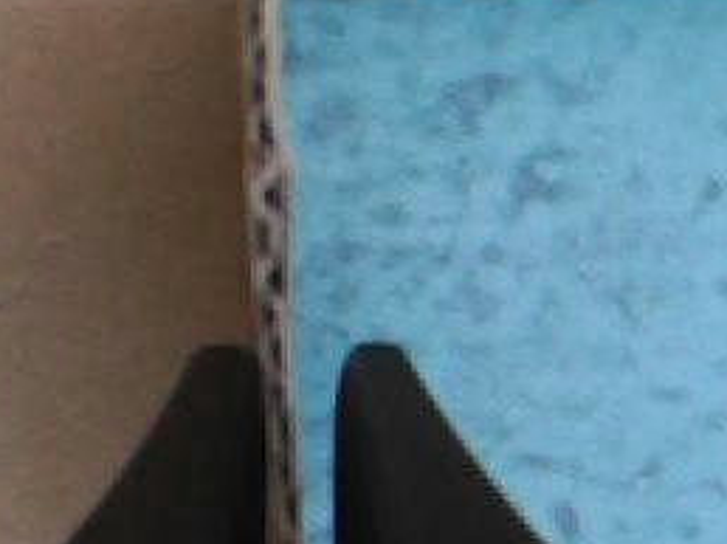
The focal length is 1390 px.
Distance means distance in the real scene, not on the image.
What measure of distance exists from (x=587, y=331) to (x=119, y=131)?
73mm

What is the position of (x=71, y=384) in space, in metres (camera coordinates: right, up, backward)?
(-0.039, -0.015, -0.186)

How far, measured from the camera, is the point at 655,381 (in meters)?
0.210

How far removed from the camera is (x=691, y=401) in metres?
0.211

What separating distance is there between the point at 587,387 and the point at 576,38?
0.050m

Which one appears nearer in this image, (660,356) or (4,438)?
(4,438)

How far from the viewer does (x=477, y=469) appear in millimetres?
100

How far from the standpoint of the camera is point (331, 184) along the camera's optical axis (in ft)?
0.632

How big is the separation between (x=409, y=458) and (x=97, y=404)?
9.6 centimetres

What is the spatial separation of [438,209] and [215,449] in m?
0.102

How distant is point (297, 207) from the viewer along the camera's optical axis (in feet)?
0.631

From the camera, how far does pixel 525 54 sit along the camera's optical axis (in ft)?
0.650

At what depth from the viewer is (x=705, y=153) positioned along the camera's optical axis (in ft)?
0.682

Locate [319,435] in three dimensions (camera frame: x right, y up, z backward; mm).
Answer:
(-6, -22, -195)

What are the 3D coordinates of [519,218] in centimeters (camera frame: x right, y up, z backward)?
(2.2, 0.8, -20.1)

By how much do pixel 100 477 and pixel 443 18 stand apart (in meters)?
0.078

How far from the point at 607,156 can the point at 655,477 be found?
4.7cm

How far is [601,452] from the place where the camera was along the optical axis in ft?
0.684

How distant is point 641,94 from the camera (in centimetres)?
20.4
